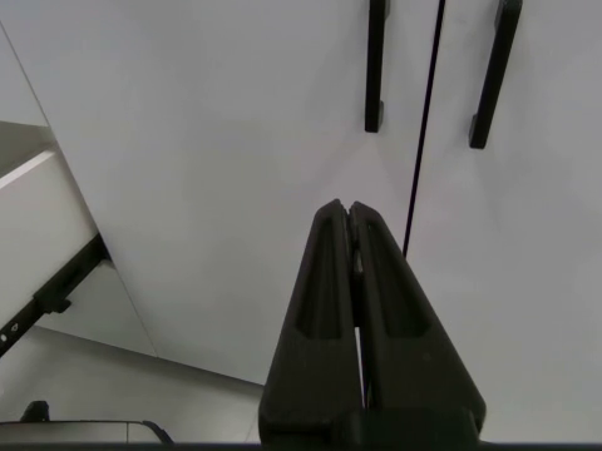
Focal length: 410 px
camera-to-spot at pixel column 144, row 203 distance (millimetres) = 471
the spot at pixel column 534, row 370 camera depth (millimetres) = 413
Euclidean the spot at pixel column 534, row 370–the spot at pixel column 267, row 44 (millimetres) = 407
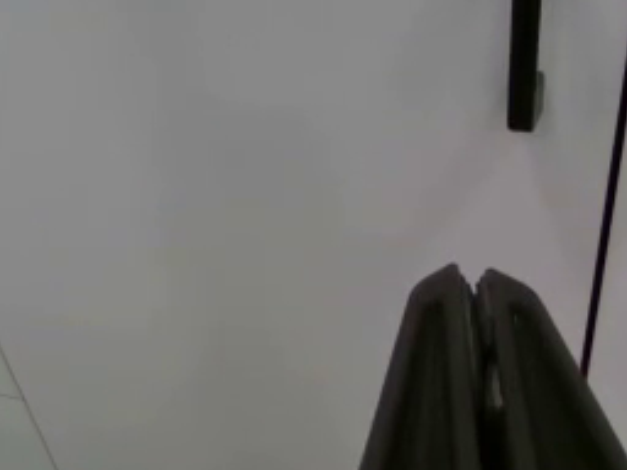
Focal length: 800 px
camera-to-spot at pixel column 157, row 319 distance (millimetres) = 482
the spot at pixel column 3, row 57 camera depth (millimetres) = 420
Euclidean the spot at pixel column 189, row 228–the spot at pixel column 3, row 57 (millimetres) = 119
